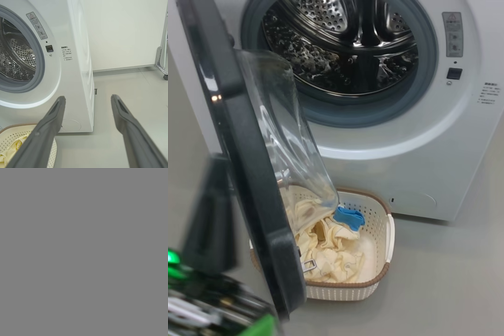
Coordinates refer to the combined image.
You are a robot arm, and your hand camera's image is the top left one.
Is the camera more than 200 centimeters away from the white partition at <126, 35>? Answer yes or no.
No

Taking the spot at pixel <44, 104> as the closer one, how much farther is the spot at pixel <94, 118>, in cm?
17.9 centimeters

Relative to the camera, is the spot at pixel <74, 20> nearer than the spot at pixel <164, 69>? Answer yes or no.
Yes

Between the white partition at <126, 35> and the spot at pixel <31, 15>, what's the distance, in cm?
75.4 centimeters

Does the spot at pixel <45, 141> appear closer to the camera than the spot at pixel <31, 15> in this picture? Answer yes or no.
Yes

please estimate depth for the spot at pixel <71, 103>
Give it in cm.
48.6 centimeters

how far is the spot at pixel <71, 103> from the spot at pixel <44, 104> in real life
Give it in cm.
12.0 centimeters

